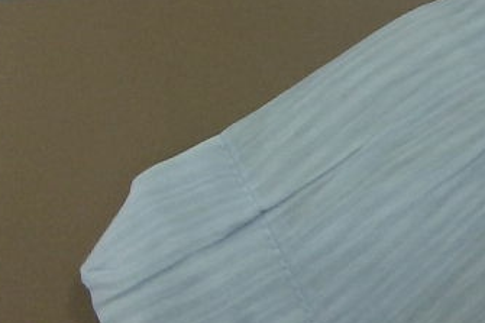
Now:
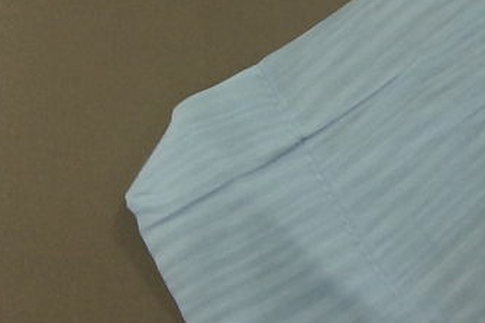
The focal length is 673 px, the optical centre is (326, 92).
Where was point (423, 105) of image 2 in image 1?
[384, 178]
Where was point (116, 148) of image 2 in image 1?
[75, 217]
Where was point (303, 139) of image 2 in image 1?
[262, 212]
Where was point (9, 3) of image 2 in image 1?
out of view
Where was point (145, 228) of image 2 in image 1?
[99, 303]
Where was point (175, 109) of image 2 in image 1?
[135, 180]
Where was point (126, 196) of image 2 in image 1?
[81, 270]
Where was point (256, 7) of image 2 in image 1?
[223, 74]
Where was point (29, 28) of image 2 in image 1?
out of view
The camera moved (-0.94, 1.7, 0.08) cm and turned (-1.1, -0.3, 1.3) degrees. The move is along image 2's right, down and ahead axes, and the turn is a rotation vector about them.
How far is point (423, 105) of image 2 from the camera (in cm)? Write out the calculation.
Same point in image 1: (384, 178)
Lens distortion: small
Without the rotation = (384, 178) rotated by (1.1, 0.3, -1.3) degrees = (389, 164)
Parallax in y = 164 - 105 = 59 px
Pixels from centre = 164 - 92 = 72 px
Depth = (focal length * move down - pixels from centre * move ahead) / parallax = (673 * 1.7 - 72 * 0.08) / 59 = (1144.1 - 5.76) / 59 = 1138.34 / 59 = 19.3 cm
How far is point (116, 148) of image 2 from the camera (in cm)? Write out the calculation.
Same point in image 1: (75, 217)
Lens distortion: small
Without the rotation = (75, 217) rotated by (1.1, 0.3, -1.3) degrees = (83, 209)
Parallax in y = 209 - 148 = 61 px
Pixels from centre = 209 - 92 = 117 px
Depth = (focal length * move down - pixels from centre * move ahead) / parallax = (673 * 1.7 - 117 * 0.08) / 61 = (1144.1 - 9.36) / 61 = 1134.74 / 61 = 18.6 cm
